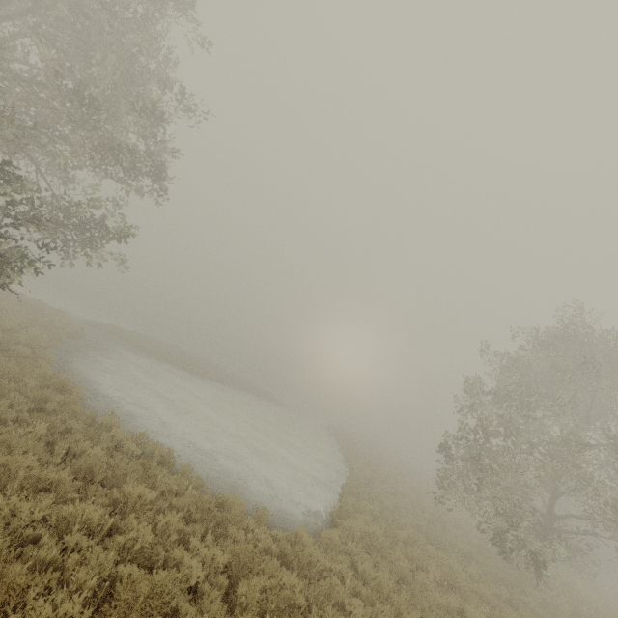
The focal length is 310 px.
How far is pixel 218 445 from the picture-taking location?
14.3 metres

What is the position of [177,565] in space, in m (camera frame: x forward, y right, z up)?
(5.59, -2.38, -4.64)

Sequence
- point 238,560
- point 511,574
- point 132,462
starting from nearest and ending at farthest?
point 238,560 → point 132,462 → point 511,574

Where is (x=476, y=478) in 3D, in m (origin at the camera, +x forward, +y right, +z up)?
(15.97, 8.66, -8.76)

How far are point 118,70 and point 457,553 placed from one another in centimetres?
2378

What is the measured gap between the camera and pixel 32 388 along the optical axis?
30.0 ft

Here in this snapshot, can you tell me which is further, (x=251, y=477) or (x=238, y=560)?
(x=251, y=477)

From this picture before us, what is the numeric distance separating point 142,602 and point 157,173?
13.3 meters

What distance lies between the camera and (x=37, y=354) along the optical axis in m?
12.3

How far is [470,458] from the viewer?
1515cm

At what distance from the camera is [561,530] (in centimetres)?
1520

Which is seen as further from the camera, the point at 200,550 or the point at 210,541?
the point at 210,541

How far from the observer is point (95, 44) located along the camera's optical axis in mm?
11391

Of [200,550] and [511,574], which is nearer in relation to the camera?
[200,550]

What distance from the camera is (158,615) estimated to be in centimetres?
438

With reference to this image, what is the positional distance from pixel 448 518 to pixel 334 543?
17.1 metres

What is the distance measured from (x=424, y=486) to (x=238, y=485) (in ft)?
84.5

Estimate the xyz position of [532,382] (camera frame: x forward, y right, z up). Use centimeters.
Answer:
(1650, 1194, -394)

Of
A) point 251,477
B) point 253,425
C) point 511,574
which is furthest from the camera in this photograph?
point 253,425

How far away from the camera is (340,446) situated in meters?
33.2

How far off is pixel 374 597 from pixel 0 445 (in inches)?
347

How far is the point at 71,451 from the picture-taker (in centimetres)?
736
